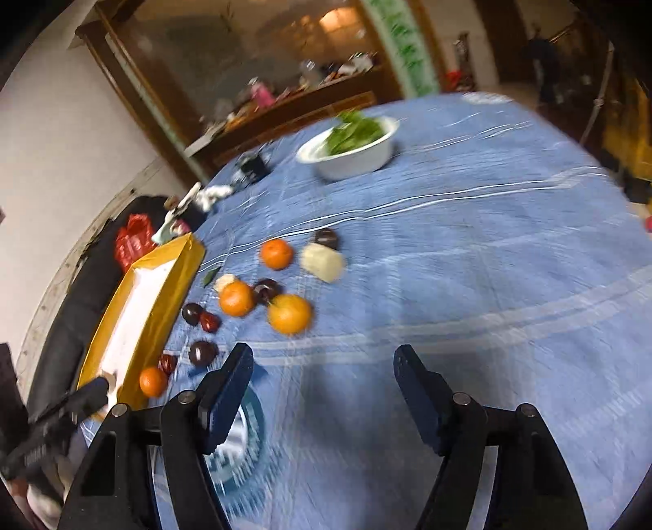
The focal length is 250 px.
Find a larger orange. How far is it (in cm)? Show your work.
Pixel: (277, 255)
Edge pixels: (265, 264), (287, 243)
Span in pixels = √((287 − 265)² + (264 − 243)²) = 30 px
Actual span ≈ 3.1 cm
Distance from the camera = focal length × actual span / span in pixels = 250 × 3.1 / 30 = 25.8 cm
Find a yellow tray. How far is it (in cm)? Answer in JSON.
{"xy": [186, 249], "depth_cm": 34.5}
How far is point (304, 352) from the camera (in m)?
0.19
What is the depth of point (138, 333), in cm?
32.8
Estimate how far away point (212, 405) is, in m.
0.07
